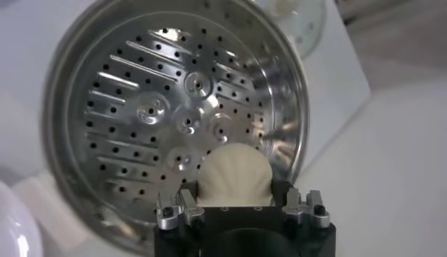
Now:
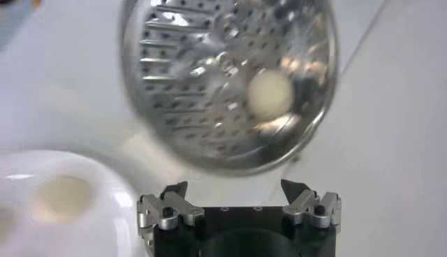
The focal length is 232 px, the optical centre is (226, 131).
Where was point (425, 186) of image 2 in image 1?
out of view
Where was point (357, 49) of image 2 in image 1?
[336, 135]
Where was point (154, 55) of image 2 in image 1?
[106, 90]
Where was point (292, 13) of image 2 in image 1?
[270, 89]
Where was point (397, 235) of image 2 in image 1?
out of view
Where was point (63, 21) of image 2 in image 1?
[35, 28]
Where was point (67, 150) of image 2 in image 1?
out of view
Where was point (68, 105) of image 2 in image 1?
[3, 114]
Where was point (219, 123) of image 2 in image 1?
[162, 182]
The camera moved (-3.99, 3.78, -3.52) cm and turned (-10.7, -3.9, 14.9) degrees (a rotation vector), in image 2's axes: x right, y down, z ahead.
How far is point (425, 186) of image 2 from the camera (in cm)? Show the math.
Match in image 1: out of view, so can't triangulate
Estimated depth ≈ 79.4 cm
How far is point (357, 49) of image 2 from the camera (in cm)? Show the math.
Match in image 1: (336, 135)
Lens distortion: small
Without the rotation = (336, 135) rotated by (10.7, 3.9, -14.9) degrees = (350, 58)
Shift in y = 58 − 49 = 9 px, too small to triangulate
Estimated depth ≈ 61.6 cm
